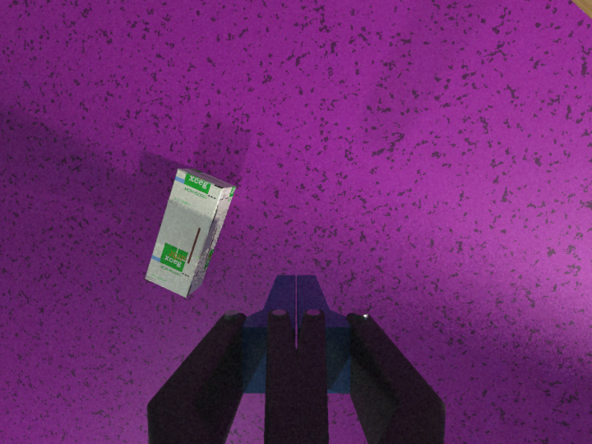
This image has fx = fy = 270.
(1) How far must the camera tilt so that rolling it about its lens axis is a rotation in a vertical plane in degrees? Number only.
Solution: 77
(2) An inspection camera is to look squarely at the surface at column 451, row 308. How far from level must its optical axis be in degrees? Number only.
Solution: 90
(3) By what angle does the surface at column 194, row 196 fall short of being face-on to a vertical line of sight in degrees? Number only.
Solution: 0
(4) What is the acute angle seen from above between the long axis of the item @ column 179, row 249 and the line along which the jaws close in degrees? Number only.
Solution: 68
